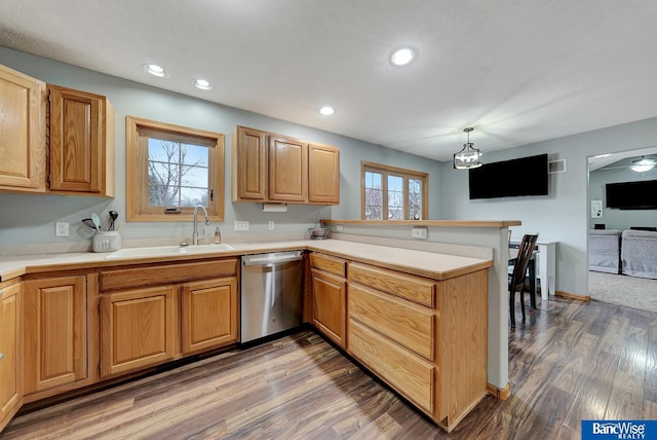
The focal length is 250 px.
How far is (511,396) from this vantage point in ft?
5.46

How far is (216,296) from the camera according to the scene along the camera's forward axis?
2.08 meters

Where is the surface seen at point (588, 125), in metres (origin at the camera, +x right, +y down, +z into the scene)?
(3.53, -1.27, 3.34)

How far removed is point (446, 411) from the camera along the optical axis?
4.51 feet

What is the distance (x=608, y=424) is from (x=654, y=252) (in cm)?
536

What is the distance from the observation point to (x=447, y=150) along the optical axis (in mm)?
4609

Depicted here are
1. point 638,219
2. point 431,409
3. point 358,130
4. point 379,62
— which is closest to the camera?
point 431,409

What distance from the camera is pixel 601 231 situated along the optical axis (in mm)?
5219

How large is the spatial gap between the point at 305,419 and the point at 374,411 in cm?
43

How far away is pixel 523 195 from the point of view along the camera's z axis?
4.20 meters

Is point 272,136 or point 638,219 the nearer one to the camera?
point 272,136

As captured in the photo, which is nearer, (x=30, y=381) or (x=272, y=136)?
(x=30, y=381)

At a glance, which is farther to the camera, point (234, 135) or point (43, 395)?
point (234, 135)

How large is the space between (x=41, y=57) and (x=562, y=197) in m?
6.24

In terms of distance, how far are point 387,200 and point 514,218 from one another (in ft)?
7.59

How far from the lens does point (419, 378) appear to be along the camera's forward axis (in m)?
1.43

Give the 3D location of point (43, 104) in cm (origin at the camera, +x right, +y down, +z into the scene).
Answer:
(-200, -81, 173)

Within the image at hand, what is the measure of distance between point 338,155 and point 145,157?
82.3 inches

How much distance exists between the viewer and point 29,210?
74.7 inches

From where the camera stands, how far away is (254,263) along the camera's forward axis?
2219 millimetres

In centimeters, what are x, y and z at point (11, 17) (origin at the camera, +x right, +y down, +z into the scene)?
(-202, -128, 157)

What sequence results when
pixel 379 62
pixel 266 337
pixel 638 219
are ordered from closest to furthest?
pixel 379 62, pixel 266 337, pixel 638 219

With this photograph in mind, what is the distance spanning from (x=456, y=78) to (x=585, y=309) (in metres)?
3.36
